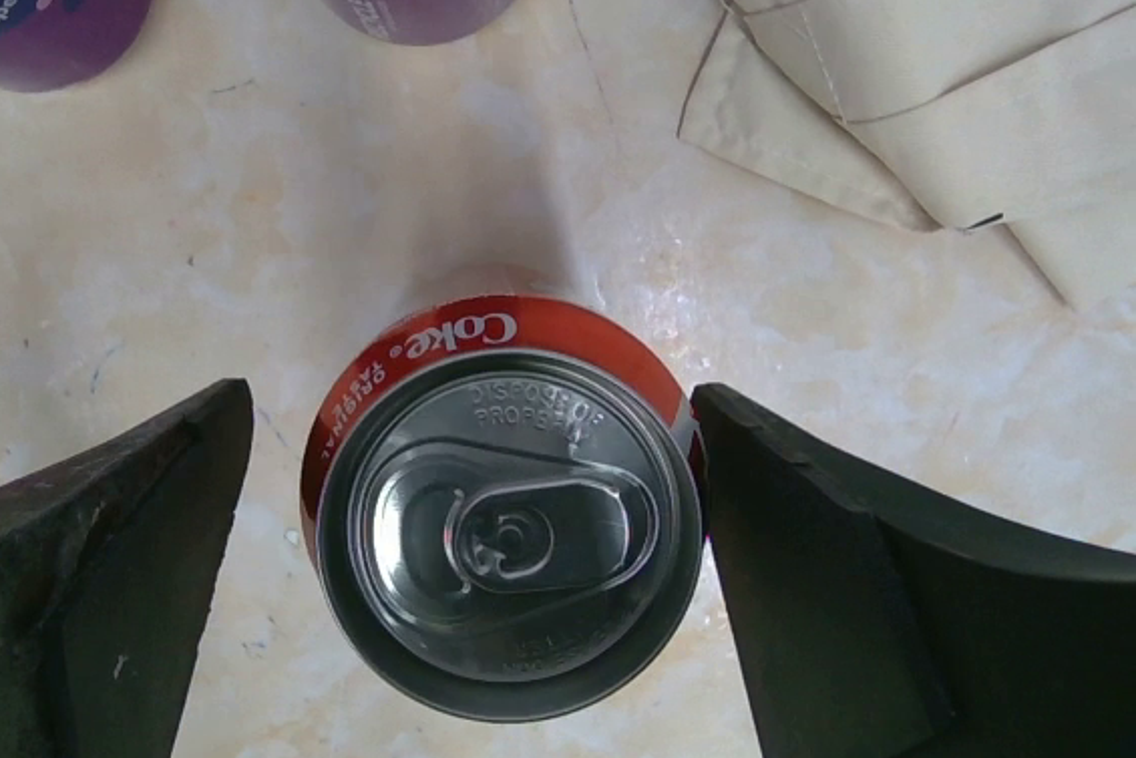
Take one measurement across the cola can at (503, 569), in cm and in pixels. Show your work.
Real size ≈ 6.1 cm
Opposite edges: (503, 294), (503, 720)
Apparent size = 720 − 294 = 426 px
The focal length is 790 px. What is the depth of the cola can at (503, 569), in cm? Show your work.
Depth = focal length × real size / apparent size = 790 × 6.1 / 426 = 11.3 cm
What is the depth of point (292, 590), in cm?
22.8
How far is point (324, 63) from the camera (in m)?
0.215
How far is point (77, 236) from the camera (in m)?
0.218
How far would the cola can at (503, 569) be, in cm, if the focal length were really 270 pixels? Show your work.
Depth = focal length × real size / apparent size = 270 × 6.1 / 426 = 3.9 cm
